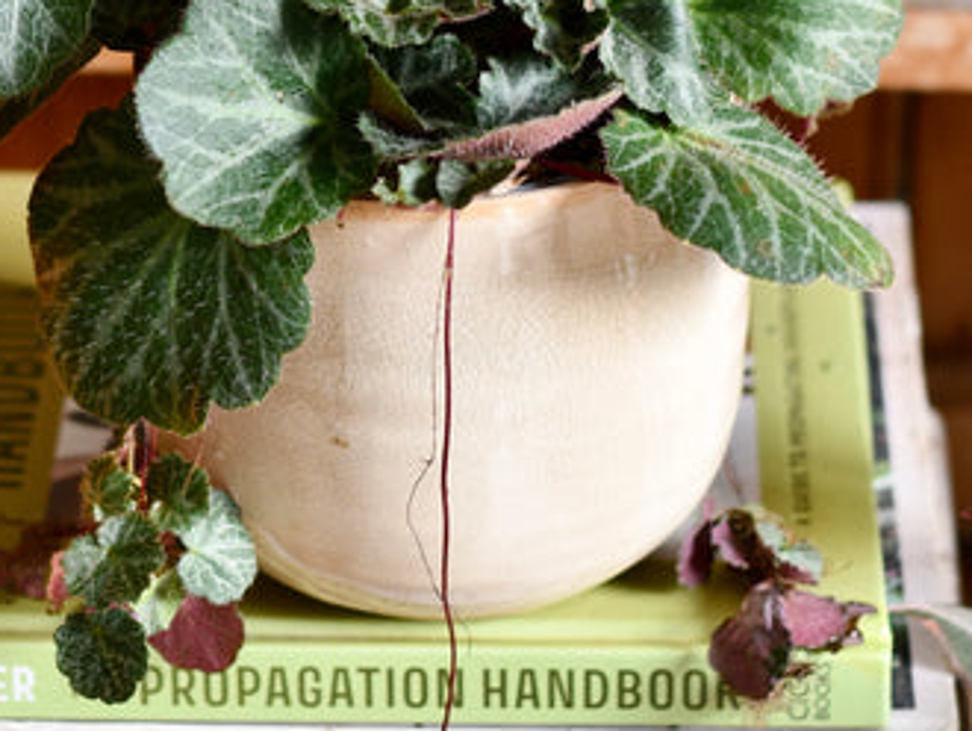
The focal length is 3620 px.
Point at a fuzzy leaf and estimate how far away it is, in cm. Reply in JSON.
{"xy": [154, 287], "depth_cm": 72.7}
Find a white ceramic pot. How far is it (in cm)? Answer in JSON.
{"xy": [525, 402], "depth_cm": 76.4}
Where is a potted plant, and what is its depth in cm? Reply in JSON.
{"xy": [387, 84], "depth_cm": 72.1}
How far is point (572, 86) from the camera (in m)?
0.742
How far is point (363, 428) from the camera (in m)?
0.765
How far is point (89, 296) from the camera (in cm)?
73.1
